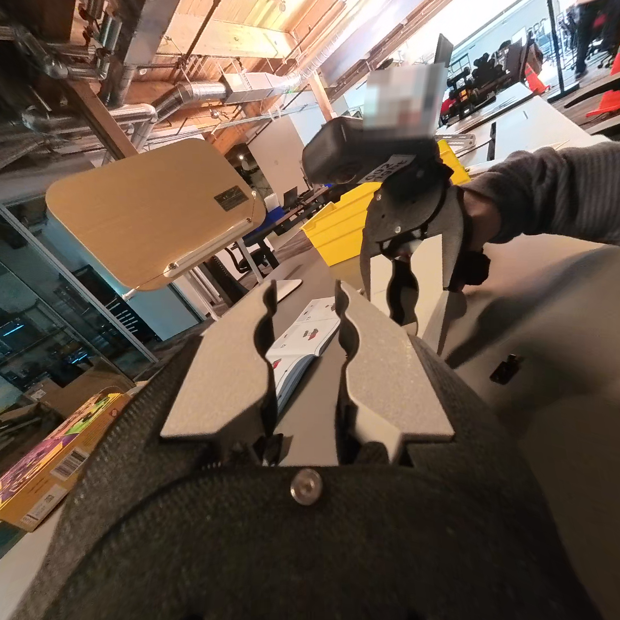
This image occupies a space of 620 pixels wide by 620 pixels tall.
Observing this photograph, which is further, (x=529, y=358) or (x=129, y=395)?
(x=129, y=395)

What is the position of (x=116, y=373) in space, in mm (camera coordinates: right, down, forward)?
(-1764, 574, 2367)

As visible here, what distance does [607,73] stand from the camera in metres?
2.854

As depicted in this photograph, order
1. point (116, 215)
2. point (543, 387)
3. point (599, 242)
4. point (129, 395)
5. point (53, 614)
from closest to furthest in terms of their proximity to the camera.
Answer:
point (53, 614), point (543, 387), point (599, 242), point (129, 395), point (116, 215)

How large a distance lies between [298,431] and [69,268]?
4900 millimetres

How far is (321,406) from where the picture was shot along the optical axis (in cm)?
22.8

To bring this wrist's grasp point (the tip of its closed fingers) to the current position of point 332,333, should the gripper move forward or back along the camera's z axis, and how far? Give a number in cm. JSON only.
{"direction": "forward", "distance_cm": 16.8}

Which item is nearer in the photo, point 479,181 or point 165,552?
point 165,552

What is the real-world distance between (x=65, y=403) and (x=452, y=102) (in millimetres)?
4473

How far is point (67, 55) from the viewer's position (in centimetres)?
222.1

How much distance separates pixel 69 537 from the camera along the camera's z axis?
0.047 metres

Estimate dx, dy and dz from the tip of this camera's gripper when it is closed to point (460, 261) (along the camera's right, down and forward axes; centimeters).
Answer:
(10.1, -1.7, 2.2)

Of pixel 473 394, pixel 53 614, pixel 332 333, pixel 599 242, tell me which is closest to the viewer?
pixel 53 614

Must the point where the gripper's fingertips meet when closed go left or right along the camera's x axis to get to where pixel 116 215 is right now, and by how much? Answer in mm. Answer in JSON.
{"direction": "left", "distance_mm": 342}

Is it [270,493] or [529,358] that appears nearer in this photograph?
[270,493]

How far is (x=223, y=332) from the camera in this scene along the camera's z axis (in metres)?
0.095

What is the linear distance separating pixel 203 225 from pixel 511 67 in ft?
15.028

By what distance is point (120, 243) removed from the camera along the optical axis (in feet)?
1.480

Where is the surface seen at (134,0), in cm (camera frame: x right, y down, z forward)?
(-137.1, -242.0, 203.6)

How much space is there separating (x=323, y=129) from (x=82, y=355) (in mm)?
5523

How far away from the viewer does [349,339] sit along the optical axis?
0.106m

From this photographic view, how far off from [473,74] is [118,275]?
394.6cm

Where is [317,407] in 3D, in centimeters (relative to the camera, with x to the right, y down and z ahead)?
(0.7, 8.6, 23.1)

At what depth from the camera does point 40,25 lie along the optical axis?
204.6 cm

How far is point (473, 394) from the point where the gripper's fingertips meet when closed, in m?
0.099

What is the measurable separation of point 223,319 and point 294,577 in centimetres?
7.9

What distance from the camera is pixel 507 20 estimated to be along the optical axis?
4.077 m
